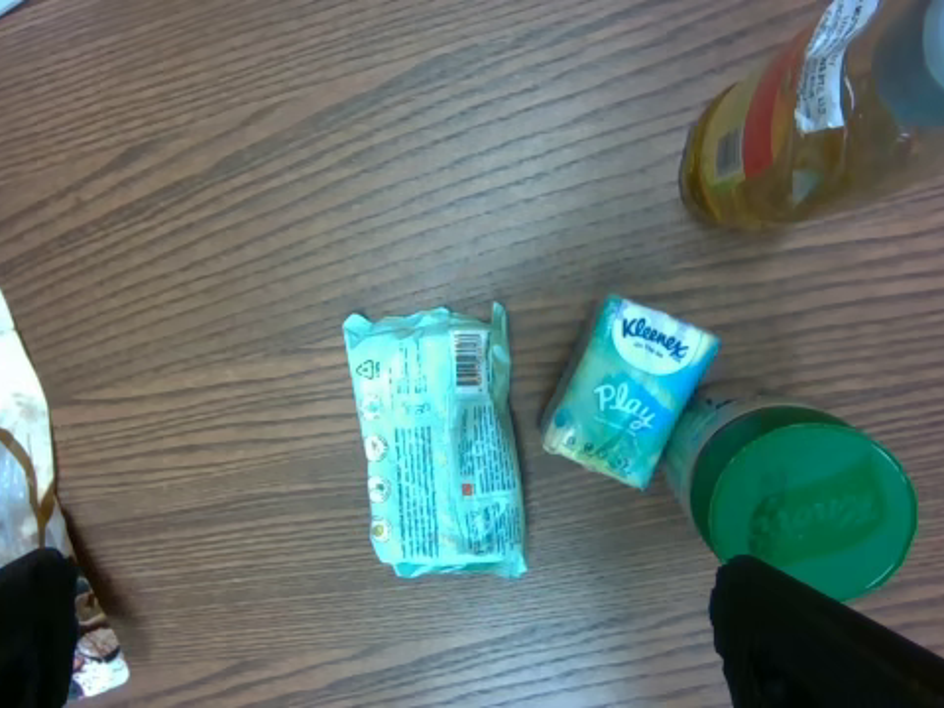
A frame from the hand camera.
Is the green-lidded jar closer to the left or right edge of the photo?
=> Right.
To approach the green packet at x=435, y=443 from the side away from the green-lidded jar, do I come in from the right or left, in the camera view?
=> Left.
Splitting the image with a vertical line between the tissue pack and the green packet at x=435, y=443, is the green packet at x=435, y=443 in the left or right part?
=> Left.
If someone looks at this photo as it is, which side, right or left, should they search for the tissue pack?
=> Right.
